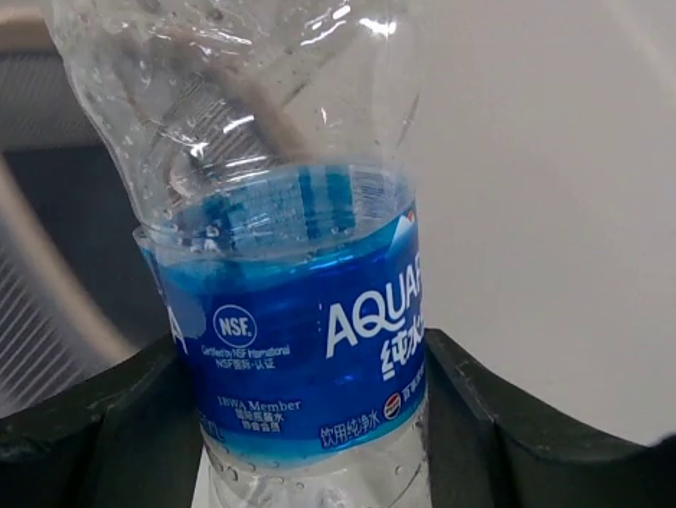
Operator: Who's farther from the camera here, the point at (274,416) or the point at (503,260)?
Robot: the point at (503,260)
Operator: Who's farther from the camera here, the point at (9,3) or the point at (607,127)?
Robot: the point at (607,127)
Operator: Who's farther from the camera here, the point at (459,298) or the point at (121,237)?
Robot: the point at (459,298)
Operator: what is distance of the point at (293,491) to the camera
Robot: approximately 12.3 cm
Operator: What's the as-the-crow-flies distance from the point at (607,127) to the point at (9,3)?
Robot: approximately 57.0 cm
